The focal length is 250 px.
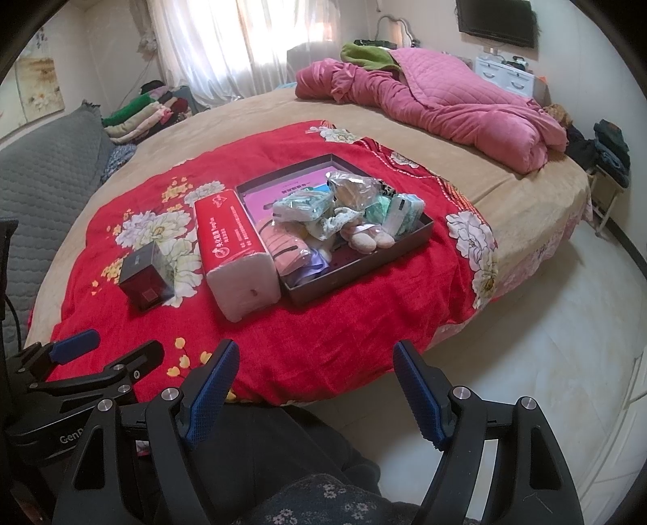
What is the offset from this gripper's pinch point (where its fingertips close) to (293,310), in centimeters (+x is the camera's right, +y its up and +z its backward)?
(-3.1, -0.5, -16.7)

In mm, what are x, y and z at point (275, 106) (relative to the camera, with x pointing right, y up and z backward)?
(-220, 877, -1063)

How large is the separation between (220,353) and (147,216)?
609 millimetres

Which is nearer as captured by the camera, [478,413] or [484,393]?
[478,413]

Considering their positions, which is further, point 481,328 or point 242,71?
point 242,71

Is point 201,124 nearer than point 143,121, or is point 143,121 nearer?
point 201,124

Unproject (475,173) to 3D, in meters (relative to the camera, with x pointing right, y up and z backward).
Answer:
(0.366, 0.241, -0.464)

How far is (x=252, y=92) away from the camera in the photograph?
2158mm

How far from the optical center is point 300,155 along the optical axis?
1.872ft

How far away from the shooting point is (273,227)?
30.7 centimetres

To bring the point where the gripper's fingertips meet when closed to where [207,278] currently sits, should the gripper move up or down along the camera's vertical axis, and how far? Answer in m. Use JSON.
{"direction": "up", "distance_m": 0.034}

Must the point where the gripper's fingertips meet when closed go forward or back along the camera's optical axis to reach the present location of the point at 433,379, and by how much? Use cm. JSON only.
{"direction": "back", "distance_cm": 4.5}

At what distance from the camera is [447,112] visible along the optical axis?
55.0 centimetres

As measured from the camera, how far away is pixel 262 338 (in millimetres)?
279

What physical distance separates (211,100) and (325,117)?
2113 millimetres

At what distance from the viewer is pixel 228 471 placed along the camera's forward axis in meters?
0.17

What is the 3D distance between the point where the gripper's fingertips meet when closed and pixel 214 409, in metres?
0.06

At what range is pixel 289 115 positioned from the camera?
903mm

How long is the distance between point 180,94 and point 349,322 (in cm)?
287.0

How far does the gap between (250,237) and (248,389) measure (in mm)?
171

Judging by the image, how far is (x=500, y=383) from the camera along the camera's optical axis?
59.0 cm

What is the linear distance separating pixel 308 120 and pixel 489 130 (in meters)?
0.64

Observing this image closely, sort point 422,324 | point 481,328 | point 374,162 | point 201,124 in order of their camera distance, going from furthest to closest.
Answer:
point 201,124 → point 481,328 → point 374,162 → point 422,324

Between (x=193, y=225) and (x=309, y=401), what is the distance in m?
0.39

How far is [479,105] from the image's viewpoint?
0.50 metres

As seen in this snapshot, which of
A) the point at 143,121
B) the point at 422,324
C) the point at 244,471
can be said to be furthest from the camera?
the point at 143,121

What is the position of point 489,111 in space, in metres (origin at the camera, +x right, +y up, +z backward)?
(0.472, 0.457, -0.455)
